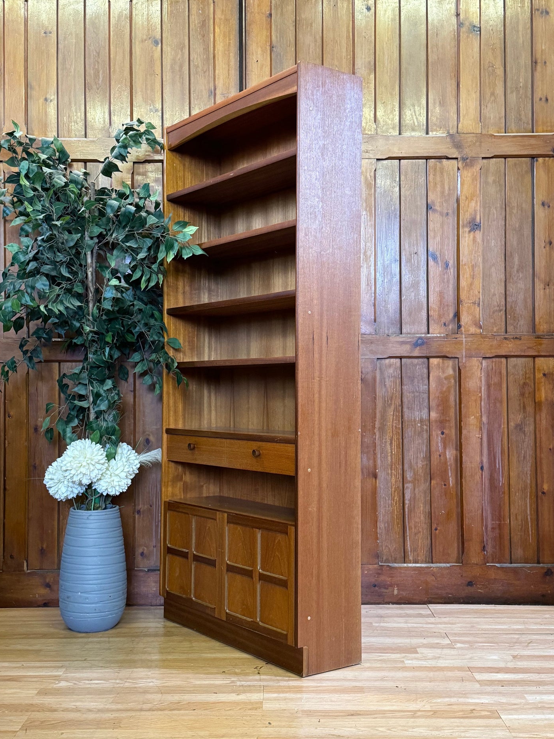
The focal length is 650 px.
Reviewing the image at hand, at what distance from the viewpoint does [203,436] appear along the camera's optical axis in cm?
318

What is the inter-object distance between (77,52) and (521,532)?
362 centimetres

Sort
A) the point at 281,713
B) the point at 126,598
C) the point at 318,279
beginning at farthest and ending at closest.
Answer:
the point at 126,598 > the point at 318,279 > the point at 281,713

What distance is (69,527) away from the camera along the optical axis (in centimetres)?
317

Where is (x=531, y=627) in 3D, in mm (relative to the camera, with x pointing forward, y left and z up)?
(3175, -1244, -1261)

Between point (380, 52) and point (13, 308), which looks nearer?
point (13, 308)

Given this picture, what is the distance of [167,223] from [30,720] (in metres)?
2.18

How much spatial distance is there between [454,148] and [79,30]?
2.19 meters

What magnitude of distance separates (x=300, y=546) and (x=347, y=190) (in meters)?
1.51

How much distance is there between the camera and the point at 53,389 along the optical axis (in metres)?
3.59

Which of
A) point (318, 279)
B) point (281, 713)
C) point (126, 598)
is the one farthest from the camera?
point (126, 598)

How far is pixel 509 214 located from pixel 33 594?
11.0 feet

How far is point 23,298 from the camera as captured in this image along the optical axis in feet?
9.87

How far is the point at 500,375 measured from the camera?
357 cm

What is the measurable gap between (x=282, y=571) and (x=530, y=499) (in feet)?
5.32

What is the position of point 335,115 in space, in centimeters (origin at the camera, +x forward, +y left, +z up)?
(276, -25, 108)

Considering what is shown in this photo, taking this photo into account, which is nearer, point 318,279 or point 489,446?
point 318,279

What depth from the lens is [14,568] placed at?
140 inches

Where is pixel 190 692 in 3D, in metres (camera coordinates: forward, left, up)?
(2.46, 0.33, -1.22)

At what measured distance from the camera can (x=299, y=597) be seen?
2.61 m

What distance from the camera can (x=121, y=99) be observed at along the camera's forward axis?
3.62m

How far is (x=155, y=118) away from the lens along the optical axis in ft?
11.9

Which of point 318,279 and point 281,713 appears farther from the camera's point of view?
point 318,279
